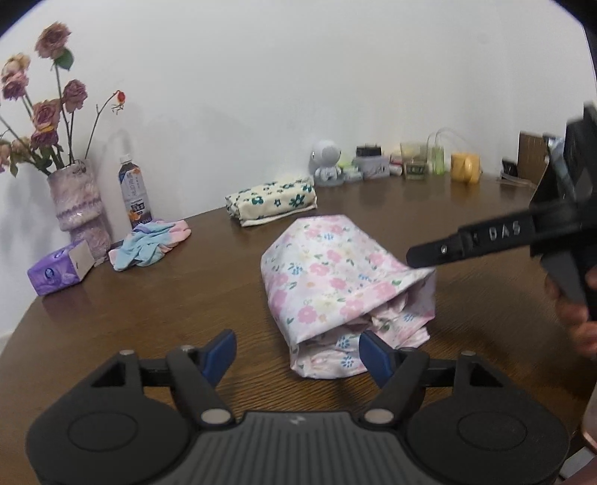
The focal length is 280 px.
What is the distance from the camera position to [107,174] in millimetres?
577

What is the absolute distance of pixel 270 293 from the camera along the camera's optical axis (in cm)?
23.8

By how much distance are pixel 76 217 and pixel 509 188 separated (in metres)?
1.137

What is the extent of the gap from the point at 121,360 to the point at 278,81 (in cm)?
80.2

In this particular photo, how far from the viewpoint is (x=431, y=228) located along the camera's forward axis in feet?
1.380

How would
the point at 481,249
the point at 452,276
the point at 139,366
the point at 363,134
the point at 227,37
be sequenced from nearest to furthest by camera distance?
the point at 139,366 < the point at 481,249 < the point at 452,276 < the point at 227,37 < the point at 363,134

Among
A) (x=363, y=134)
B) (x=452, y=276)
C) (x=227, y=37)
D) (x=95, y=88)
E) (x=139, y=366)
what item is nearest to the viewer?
(x=139, y=366)

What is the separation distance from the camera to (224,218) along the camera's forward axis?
0.625 meters

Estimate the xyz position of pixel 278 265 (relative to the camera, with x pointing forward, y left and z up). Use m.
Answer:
(0.259, 0.019, 0.004)

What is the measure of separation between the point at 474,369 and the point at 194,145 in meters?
0.756

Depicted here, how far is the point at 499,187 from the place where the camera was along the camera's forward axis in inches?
24.07

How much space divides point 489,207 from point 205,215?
68.0 cm

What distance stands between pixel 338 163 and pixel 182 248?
56.1 centimetres

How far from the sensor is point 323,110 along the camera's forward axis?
734 mm

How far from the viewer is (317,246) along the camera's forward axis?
0.260 meters

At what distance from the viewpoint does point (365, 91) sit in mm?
749

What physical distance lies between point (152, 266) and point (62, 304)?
20.1cm

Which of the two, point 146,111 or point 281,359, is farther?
point 146,111

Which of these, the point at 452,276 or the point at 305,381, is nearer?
the point at 305,381

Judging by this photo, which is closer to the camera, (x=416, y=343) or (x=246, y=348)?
(x=416, y=343)

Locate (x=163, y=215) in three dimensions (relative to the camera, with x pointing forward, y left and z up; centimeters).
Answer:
(68.9, 36.9, 14.8)

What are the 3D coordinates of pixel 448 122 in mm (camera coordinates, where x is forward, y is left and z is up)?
(905, -618, 606)

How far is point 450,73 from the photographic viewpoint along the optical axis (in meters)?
0.810
